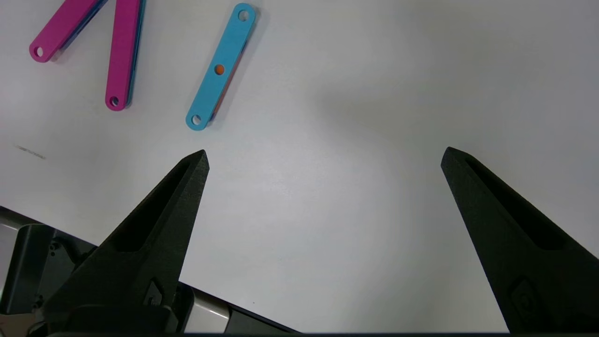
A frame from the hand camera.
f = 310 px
the surface at (190,191) depth value: 0.108 metres
the blue strip @ (220,67) / the surface at (235,210) distance: 0.137 metres
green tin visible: N
